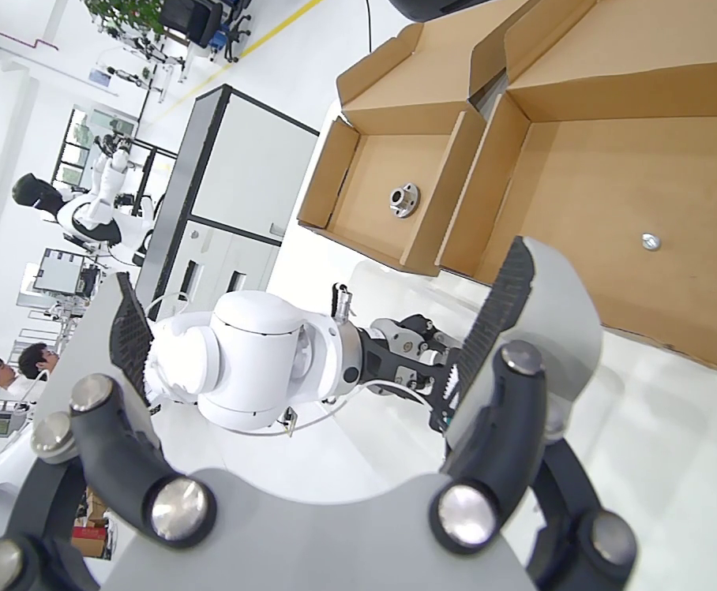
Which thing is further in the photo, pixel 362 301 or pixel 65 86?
pixel 65 86

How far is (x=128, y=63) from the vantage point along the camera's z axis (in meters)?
4.903

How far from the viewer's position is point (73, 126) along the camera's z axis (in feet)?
15.573

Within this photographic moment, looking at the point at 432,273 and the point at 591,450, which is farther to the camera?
the point at 432,273

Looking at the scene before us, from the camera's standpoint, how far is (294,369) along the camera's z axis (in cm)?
33.8

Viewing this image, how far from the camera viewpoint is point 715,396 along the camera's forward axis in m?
0.298

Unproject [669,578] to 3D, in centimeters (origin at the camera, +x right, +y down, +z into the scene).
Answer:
(23.7, 21.7, 30.0)

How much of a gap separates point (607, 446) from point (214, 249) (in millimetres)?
959

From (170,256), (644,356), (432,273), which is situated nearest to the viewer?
(644,356)

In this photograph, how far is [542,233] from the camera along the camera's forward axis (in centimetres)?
42.0

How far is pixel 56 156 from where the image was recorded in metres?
4.807

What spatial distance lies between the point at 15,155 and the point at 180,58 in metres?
2.814

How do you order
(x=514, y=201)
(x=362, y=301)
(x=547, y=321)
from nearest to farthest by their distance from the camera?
(x=547, y=321), (x=514, y=201), (x=362, y=301)

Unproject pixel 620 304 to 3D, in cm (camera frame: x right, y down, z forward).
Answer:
(23.5, 0.9, 35.5)

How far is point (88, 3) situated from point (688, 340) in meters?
6.397

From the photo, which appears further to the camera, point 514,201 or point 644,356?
point 514,201

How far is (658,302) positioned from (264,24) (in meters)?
4.294

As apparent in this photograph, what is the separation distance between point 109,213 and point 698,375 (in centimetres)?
212.4

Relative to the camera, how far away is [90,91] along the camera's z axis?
4.839m

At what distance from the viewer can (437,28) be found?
2.207ft

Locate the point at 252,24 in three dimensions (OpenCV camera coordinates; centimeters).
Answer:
(-117.7, -294.4, 372.0)

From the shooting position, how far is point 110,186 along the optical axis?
1.674 m

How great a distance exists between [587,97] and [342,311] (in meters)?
0.325
